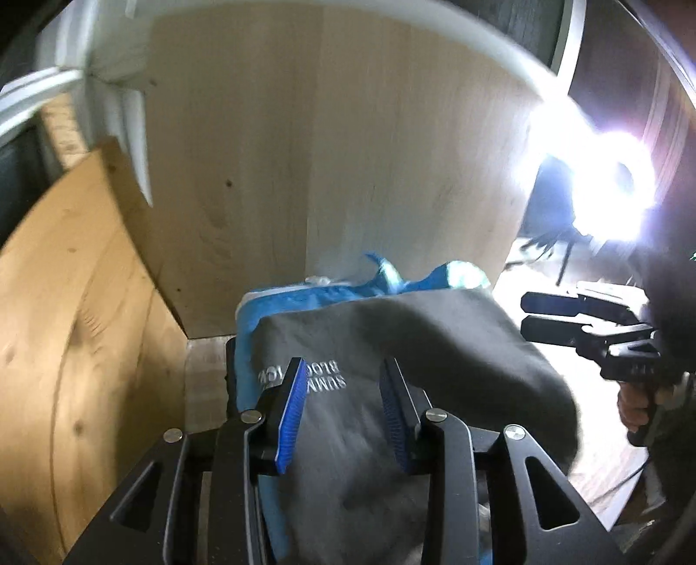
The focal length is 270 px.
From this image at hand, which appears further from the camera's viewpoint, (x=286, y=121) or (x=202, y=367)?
(x=202, y=367)

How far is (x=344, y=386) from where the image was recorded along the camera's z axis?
0.555 ft

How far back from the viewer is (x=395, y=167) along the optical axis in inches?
10.87

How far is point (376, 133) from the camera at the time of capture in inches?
9.62

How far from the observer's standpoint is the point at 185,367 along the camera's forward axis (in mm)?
297

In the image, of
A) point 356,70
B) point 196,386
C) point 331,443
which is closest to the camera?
point 331,443

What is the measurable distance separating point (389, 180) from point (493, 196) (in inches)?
7.12

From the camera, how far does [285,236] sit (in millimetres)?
295

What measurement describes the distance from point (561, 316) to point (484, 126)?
0.816 feet

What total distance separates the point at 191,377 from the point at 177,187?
0.229 meters

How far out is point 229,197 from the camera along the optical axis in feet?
0.809

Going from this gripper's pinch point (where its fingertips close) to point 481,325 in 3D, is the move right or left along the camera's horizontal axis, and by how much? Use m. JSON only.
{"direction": "right", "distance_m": 0.118}

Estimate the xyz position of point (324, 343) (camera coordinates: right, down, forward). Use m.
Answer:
(-0.014, 0.039, 0.193)

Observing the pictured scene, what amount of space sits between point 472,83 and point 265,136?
0.249m

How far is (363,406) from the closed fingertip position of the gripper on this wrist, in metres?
0.050

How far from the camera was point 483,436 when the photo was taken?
6.5cm

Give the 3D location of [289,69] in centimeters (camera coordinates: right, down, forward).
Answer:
(-5.0, -20.4, 18.0)

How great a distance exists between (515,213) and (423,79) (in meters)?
0.281

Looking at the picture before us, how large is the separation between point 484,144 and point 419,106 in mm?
114

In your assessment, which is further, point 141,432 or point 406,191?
point 406,191

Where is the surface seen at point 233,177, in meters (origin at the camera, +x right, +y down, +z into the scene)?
(-0.110, -0.113, 0.234)

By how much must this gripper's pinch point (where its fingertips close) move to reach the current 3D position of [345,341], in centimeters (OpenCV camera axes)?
(0.1, 0.4, 6.7)

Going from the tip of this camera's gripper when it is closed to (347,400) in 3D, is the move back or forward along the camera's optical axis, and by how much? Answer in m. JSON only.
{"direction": "forward", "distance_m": 0.031}

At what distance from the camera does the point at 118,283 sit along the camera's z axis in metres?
0.191

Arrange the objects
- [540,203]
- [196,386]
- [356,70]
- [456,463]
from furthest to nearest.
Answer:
[540,203]
[196,386]
[356,70]
[456,463]

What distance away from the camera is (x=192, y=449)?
6.2 cm

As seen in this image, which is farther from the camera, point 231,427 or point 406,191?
point 406,191
